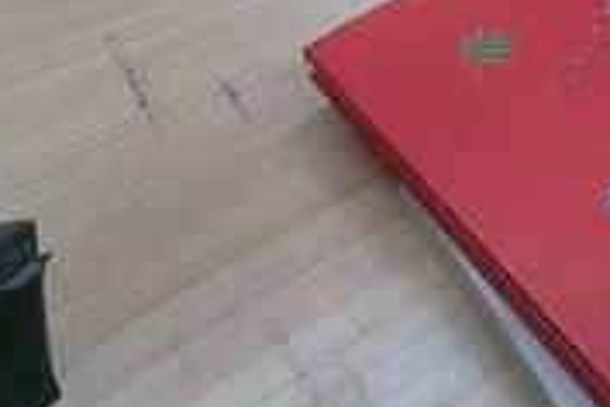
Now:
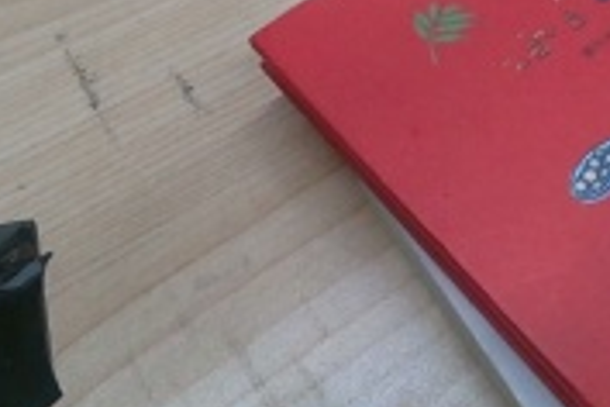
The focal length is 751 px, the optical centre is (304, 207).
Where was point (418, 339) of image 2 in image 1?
[454, 340]
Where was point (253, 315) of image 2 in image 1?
[296, 310]
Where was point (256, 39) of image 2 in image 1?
[309, 50]
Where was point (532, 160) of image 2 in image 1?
[572, 176]
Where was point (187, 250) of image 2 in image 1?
[233, 246]
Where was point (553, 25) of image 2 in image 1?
[591, 54]
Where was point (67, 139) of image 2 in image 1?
[116, 135]
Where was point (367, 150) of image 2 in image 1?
[416, 158]
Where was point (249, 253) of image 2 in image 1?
[293, 252]
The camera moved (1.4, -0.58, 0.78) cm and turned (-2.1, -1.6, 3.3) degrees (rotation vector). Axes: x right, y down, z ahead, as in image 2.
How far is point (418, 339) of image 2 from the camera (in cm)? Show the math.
Same point in image 1: (454, 340)
Lens distortion: small
Without the rotation = (454, 340) rotated by (2.1, 1.6, -3.3) degrees = (482, 303)
Parallax in x = 482 - 418 = 64 px
Pixels from centre = 482 - 304 = 178 px
Depth = (focal length × move right - pixels from centre × move ahead) / parallax = (751 × 1.4 - 178 × 0.78) / 64 = (1051.4 - 138.84) / 64 = 912.56 / 64 = 14.3 cm
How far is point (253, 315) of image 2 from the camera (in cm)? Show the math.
Same point in image 1: (296, 310)
Lens distortion: small
Without the rotation = (296, 310) rotated by (2.1, 1.6, -3.3) degrees = (322, 282)
Parallax in x = 322 - 253 = 69 px
Pixels from centre = 322 - 304 = 18 px
Depth = (focal length × move right - pixels from centre × move ahead) / parallax = (751 × 1.4 - 18 × 0.78) / 69 = (1051.4 - 14.04) / 69 = 1037.36 / 69 = 15.0 cm
